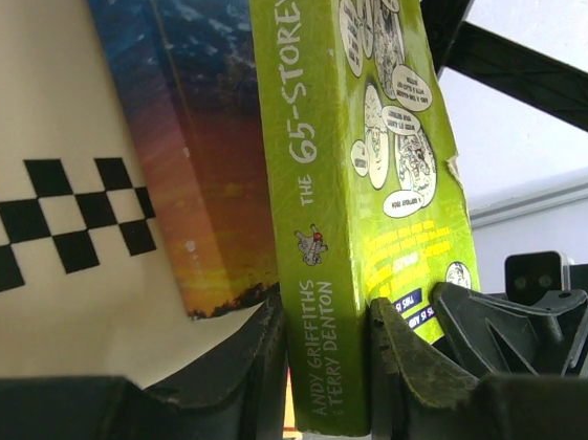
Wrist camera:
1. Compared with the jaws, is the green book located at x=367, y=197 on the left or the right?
right
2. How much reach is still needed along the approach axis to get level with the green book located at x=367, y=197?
0.9 in
